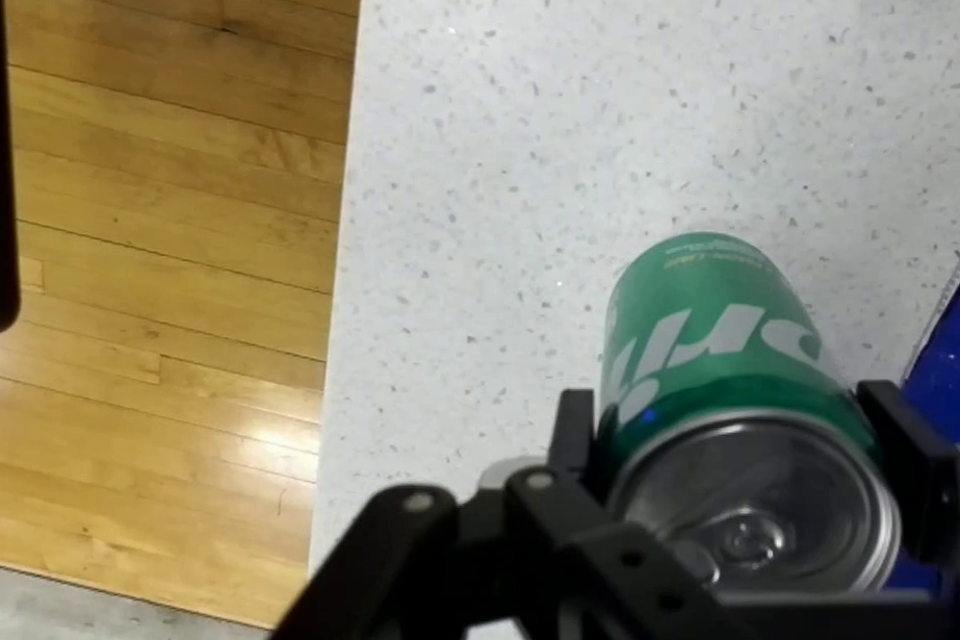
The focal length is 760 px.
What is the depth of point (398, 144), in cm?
23.0
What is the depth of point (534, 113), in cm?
22.3
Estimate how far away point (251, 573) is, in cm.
144.3
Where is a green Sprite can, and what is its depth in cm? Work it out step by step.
Location: (733, 430)
Edge pixels: (602, 412), (860, 412)
Span in the image = 860 - 602 = 258 px
True span ≈ 4.9 cm
Depth = focal length * true span / span in the image = 760 * 4.9 / 258 = 14.4 cm
